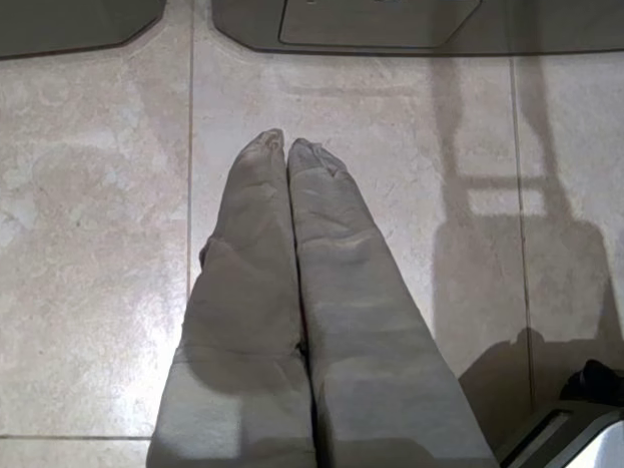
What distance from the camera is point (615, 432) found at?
0.416 m

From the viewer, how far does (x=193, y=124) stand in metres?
0.659

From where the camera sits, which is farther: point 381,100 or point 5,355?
point 381,100

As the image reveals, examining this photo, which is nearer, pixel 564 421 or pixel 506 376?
pixel 564 421

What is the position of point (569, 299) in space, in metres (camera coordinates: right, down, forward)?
(0.250, 0.063, 0.689)

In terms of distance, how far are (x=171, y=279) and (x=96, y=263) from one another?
0.076 meters

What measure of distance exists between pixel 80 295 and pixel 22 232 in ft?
0.280

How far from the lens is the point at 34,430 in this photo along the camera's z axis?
1.994 ft

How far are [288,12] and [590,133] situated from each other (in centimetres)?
34.6

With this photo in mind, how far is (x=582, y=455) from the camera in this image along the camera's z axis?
0.414 m

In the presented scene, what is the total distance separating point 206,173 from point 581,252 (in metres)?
0.382

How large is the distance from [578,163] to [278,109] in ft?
1.017

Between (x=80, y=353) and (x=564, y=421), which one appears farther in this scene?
(x=80, y=353)

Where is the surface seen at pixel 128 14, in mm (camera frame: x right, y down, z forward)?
(-173, -208, 597)

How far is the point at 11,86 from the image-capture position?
63.6 centimetres

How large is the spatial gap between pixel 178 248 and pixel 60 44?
0.231m

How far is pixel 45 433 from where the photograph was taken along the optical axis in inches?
23.97

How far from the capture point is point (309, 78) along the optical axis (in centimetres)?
67.9

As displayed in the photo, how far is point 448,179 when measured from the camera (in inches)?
27.05

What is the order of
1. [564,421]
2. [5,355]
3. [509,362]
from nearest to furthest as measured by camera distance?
[564,421], [5,355], [509,362]

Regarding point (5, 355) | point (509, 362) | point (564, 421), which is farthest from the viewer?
point (509, 362)

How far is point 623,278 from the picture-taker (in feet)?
2.294

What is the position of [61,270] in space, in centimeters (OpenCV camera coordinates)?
(-24.7, 3.5, 62.6)
